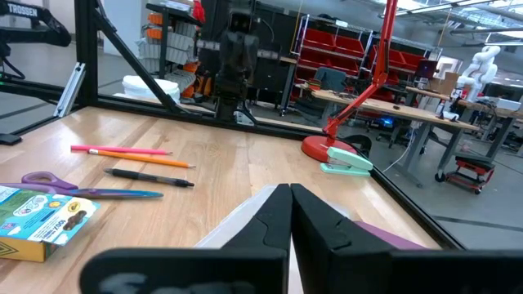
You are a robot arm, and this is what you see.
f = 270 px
axial distance tip to the orange pencil: 34.0 centimetres.
range to the scissors from gripper tips: 40.9 centimetres.
lateral correction for the orange pencil: Left.
tip-to-box at column 42, row 217 offset: Left: 23.7 centimetres, then down: 10.5 centimetres, then forward: 13.1 centimetres.
axial distance tip to the pen at column 131, row 175: 27.8 centimetres.
lateral correction for the pen at column 131, row 175: Left: 21.7 centimetres.
